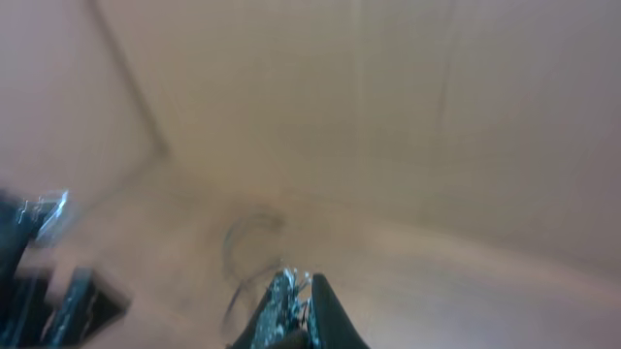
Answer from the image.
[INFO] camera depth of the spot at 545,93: 415 millimetres
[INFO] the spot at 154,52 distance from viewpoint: 762 millimetres
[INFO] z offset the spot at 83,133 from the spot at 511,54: 458 millimetres
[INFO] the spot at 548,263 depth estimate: 559 millimetres
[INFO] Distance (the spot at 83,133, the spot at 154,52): 325 millimetres
